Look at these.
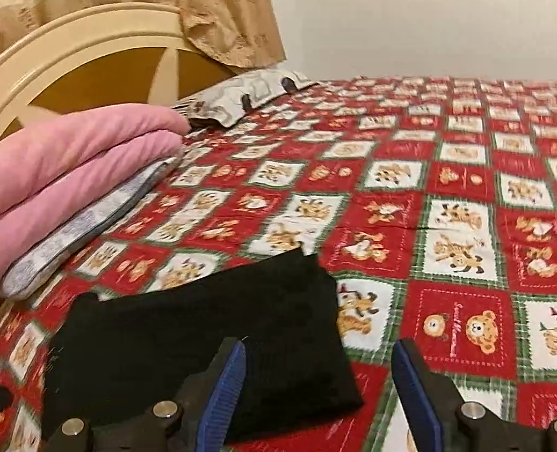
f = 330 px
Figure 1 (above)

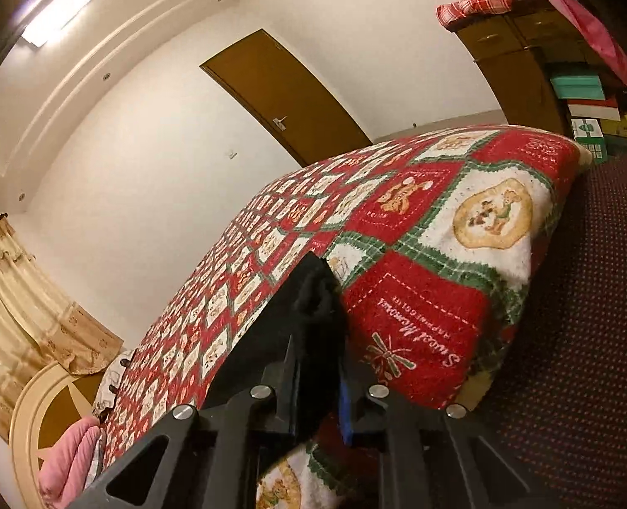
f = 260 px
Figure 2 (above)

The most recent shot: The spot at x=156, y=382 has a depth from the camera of 58.2 centimetres.
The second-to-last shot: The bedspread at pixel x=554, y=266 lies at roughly 24.5 centimetres from the camera.
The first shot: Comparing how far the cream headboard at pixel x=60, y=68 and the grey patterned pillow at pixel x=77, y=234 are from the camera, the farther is the cream headboard.
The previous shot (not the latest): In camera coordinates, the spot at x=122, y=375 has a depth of 25.2 centimetres.
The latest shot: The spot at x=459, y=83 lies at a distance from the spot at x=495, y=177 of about 193.3 centimetres.
